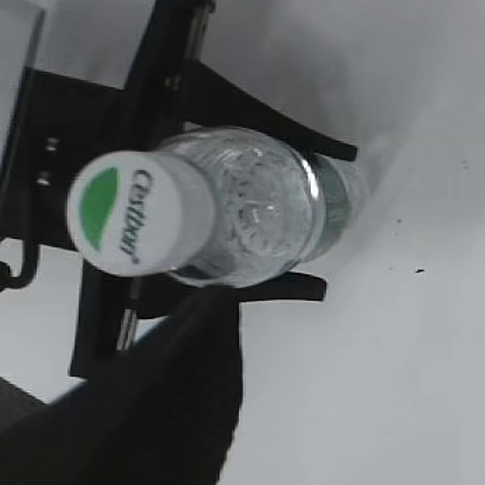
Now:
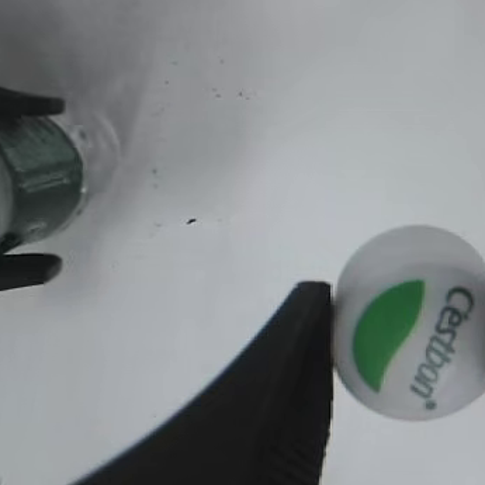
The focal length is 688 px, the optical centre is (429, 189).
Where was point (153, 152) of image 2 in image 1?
[398, 204]
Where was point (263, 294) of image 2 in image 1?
[464, 347]
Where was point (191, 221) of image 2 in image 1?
[419, 271]
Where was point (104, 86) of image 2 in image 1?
[371, 141]
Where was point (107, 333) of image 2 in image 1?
[321, 352]
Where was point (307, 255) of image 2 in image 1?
out of view
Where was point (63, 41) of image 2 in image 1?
[346, 99]
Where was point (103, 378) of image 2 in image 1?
[308, 391]
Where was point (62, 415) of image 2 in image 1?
[265, 416]
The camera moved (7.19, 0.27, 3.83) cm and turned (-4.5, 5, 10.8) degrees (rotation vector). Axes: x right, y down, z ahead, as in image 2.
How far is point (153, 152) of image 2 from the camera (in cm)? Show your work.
Same point in image 1: (398, 204)
Lens distortion: small
Corrected for the turn = (398, 204) rotated by (4.5, -5, -10.8) degrees = (336, 161)
Disparity in x = 336 − 153 = 183 px
Pixels from centre = 336 − 429 = -93 px
Depth = (focal length × move right − pixels from centre × move ahead) ÷ disparity = (688 × 7.19 − (-93) × 3.83) ÷ 183 = (4946.72 − (-356.19)) ÷ 183 = 5302.91 ÷ 183 = 29.0 cm
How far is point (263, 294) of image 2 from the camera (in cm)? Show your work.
Same point in image 1: (464, 347)
Lens distortion: small
Corrected for the turn = (464, 347) rotated by (4.5, -5, -10.8) degrees = (428, 287)
Disparity in x = 428 − 263 = 165 px
Pixels from centre = 428 − 429 = -1 px
Depth = (focal length × move right − pixels from centre × move ahead) ÷ disparity = (688 × 7.19 − (-1) × 3.83) ÷ 165 = (4946.72 − (-3.83)) ÷ 165 = 4950.55 ÷ 165 = 30.0 cm
